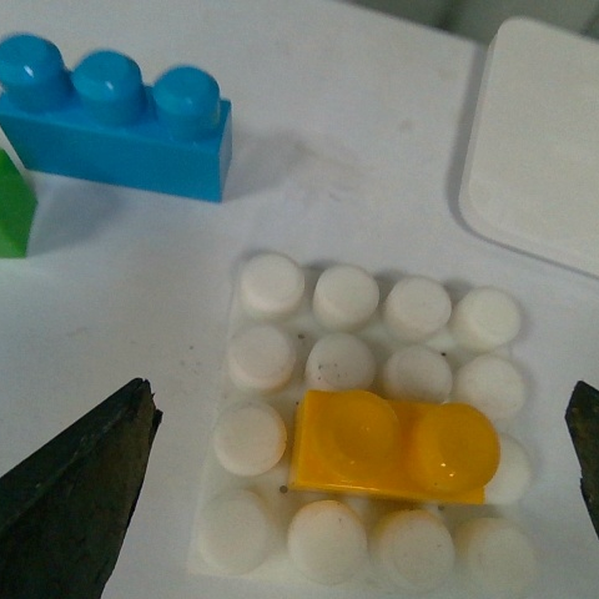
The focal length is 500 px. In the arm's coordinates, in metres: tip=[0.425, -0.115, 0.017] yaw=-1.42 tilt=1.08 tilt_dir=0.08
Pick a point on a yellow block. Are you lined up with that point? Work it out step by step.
Yellow block: pixel (394, 444)
Where the gripper would land if lowered vertically: (304, 474)
Offset right in the picture ≈ 0.025 m
Offset up in the picture ≈ 0.007 m
Picture right, in the arm's axes = (cos(yaw), sin(yaw)) = (cos(-1.42), sin(-1.42)) = (0.150, -0.989)
Picture up, in the arm's axes = (-sin(yaw), cos(yaw)) = (0.989, 0.150)
Move = offset right · picture right + offset up · picture up = 0.025 · (0.150, -0.989) + 0.007 · (0.989, 0.150) = (0.011, -0.024) m
New position = tip + move = (0.425, -0.115) + (0.011, -0.024) = (0.436, -0.139) m
Distance to move = √(0.011² + (-0.024)²) = 0.026 m
Lined up (within 0.02 m)? 0.026 ≥ 0.02, so no
